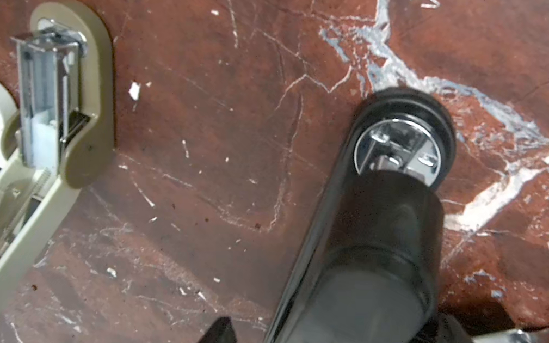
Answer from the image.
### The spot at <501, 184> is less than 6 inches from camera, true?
Yes

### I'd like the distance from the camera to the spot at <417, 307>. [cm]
Approximately 7.4 centimetres

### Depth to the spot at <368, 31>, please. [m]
Approximately 0.109 metres

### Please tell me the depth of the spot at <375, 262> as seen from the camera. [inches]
Approximately 2.9 inches

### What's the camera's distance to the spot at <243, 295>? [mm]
Approximately 201 millimetres

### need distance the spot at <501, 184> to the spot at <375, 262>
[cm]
Approximately 7.7 centimetres

